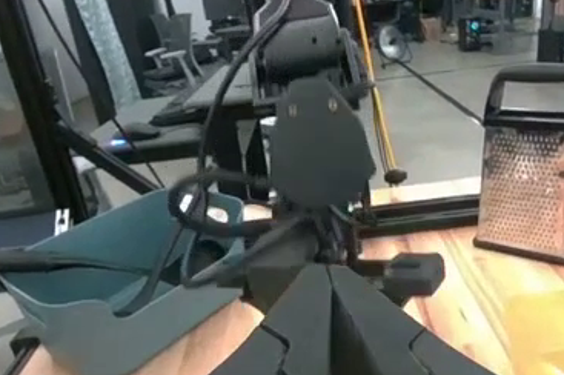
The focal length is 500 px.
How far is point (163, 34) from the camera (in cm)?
536.9
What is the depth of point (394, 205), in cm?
82.2
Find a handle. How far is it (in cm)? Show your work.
Position in the image: (544, 73)
Edge pixels: (534, 122), (538, 64)
Apparent size = sqrt((538 - 534)^2 + (122 - 64)^2) = 58 px
Actual size ≈ 7.0 cm
Depth = focal length * actual size / apparent size = 500 * 7.0 / 58 = 60.3 cm
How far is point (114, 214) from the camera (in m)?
0.679
